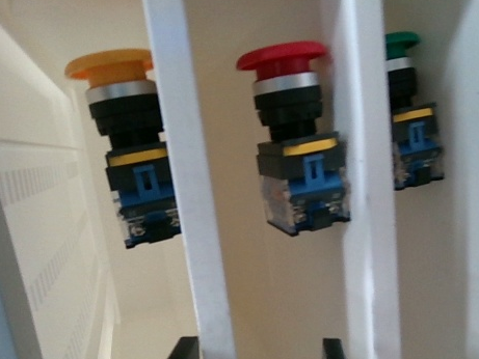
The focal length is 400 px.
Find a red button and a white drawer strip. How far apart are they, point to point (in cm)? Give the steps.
Red button: at (286, 61), depth ≈ 16.1 cm
White drawer strip: at (192, 228), depth ≈ 12.7 cm
Difference across the image ≈ 7.3 cm
Depth difference = 16.1 - 12.7 = 3.4 cm
Total distance = √(difference across the image² + depth difference²) = √(7.3² + 3.4²) = 8.1 cm
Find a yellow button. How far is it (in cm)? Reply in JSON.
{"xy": [115, 66], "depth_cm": 15.4}
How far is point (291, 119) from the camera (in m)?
0.166
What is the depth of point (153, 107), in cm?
16.2
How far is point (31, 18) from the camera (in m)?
0.183
